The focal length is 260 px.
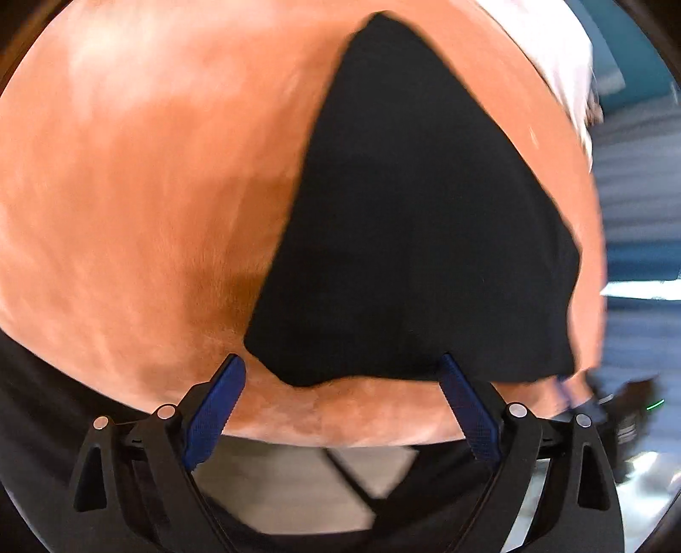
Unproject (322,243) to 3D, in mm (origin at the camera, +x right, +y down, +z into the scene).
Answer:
(-9, -20, 120)

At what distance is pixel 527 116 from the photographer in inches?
8.86

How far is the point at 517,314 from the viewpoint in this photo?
0.17 meters

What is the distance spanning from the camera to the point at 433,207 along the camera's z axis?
0.453ft

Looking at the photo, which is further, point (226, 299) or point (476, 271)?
point (476, 271)

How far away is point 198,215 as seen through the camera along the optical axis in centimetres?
10.6

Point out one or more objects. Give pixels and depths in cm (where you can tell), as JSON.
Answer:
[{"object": "pale floor", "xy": [297, 480], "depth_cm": 67.8}, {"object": "orange plush blanket", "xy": [141, 179]}]

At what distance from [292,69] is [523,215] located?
196 mm

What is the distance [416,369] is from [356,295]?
56 mm

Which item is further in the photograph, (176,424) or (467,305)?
(467,305)

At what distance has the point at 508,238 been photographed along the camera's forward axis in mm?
162

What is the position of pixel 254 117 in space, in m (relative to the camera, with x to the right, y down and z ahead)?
(-0.044, -0.085, 0.106)

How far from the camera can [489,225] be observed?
0.506ft

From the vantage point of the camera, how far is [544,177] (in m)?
0.22

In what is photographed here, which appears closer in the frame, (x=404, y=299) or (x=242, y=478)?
(x=404, y=299)

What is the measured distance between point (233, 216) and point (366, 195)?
6.6 cm

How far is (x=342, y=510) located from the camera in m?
0.74
